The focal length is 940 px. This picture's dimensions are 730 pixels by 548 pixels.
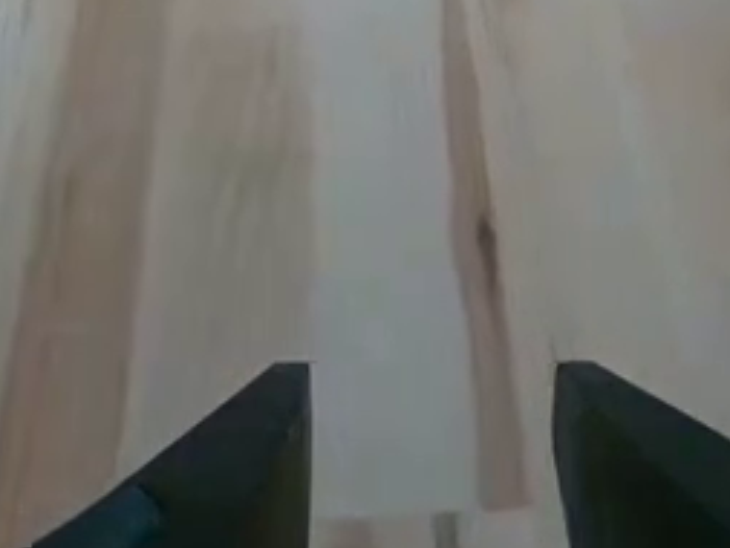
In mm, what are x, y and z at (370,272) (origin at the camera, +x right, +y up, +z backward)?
(1, 0, -223)

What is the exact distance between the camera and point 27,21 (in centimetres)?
28.3

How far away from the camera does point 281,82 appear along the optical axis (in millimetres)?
259

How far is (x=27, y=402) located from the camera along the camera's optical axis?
21.4 centimetres

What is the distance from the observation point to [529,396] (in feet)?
0.665

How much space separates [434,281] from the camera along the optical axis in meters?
0.220

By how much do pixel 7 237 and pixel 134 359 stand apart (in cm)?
5.3

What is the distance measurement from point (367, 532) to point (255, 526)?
0.407 feet

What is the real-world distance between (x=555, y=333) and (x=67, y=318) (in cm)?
11.5

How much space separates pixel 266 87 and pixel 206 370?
3.40 inches

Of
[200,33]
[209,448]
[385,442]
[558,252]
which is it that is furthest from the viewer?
[200,33]

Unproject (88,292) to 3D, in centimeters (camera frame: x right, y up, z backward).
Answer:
(-6.8, -0.5, -22.8)

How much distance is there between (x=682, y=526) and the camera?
74 mm

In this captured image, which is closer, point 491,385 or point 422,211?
point 491,385

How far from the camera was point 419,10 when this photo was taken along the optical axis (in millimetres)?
268

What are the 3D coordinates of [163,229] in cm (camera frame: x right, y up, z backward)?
(-5.1, 1.1, -23.6)

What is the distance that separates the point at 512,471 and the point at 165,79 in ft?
0.484

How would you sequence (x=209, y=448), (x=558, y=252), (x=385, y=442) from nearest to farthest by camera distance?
(x=209, y=448) < (x=385, y=442) < (x=558, y=252)

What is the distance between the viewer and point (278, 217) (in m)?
0.234

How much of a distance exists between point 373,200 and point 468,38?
0.198ft

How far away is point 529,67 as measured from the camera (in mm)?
252

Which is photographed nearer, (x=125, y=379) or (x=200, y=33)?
(x=125, y=379)

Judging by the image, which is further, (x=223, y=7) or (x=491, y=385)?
(x=223, y=7)
